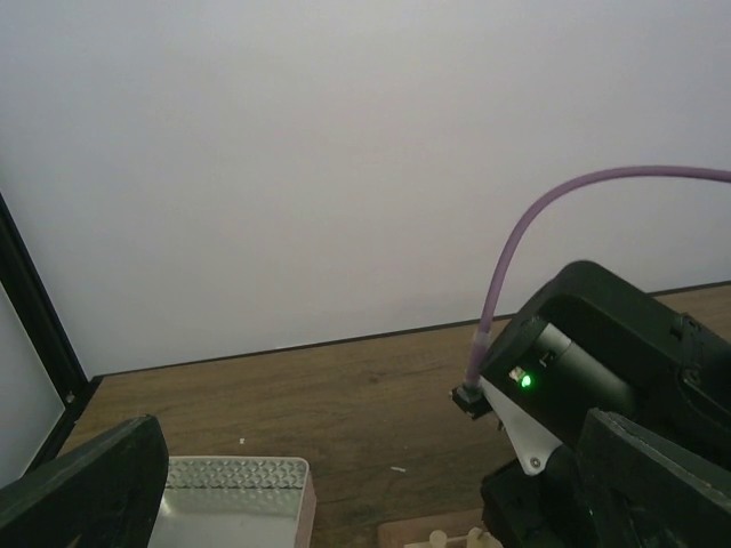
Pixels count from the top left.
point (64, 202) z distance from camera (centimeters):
55.8
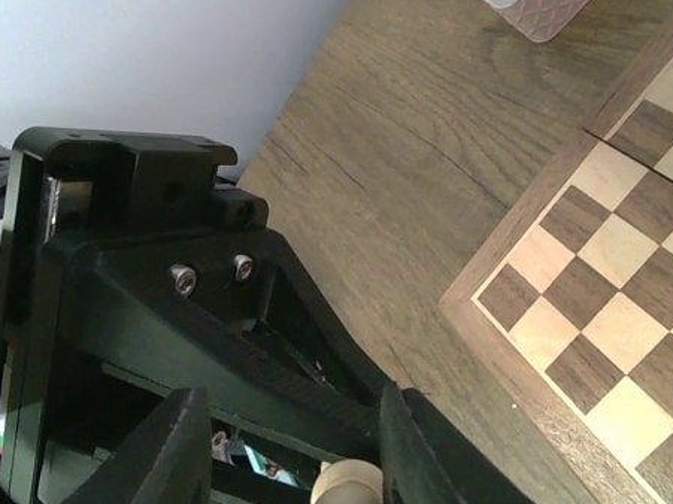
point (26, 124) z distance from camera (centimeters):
59.2
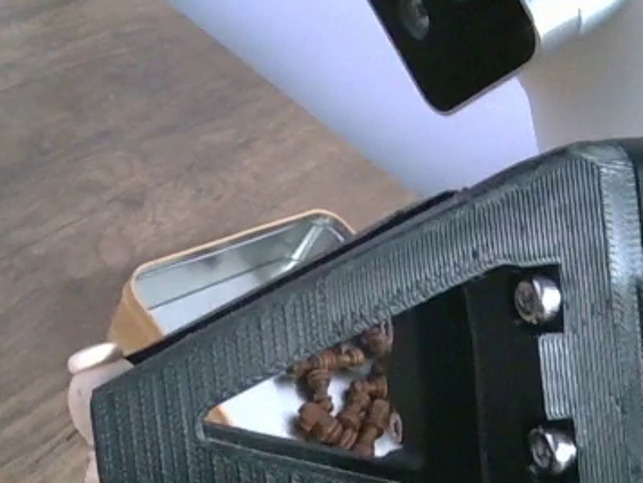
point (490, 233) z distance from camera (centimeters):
9.9
